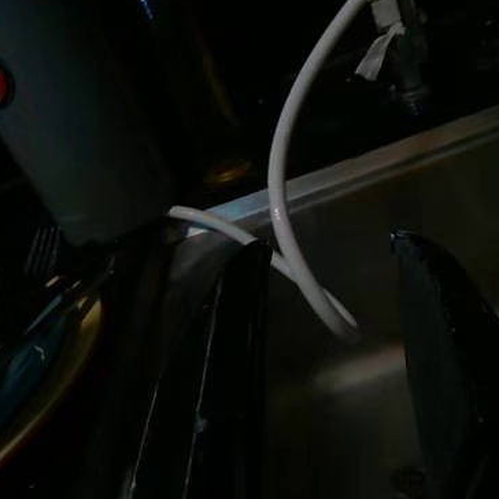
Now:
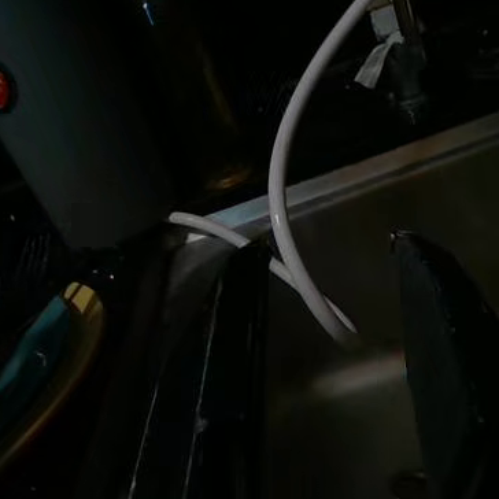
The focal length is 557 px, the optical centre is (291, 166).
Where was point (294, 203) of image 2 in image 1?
[294, 197]
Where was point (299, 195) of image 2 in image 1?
[300, 188]
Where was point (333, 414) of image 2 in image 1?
[335, 408]
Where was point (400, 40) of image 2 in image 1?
[402, 31]
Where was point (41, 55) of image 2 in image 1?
[38, 48]
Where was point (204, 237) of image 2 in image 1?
[205, 232]
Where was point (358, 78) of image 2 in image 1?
[359, 71]
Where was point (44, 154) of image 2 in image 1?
[42, 148]
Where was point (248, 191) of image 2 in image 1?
[249, 184]
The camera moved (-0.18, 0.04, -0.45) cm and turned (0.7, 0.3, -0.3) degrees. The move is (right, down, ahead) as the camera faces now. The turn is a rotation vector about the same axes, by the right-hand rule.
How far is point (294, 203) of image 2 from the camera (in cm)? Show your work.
In image 1: (294, 197)
Lens distortion: small
With the camera's turn undone = (294, 197) rotated by (-0.7, -0.3, 0.3) degrees = (291, 204)
Parallax in x = 291 − 294 = -3 px, too small to triangulate
Depth by eye ≈ 50.4 cm
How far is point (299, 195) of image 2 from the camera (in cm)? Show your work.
In image 1: (300, 188)
Lens distortion: small
With the camera's turn undone = (300, 188) rotated by (-0.7, -0.3, 0.3) degrees = (297, 195)
Parallax in x = 297 − 299 = -2 px, too small to triangulate
Depth by eye ≈ 50.7 cm
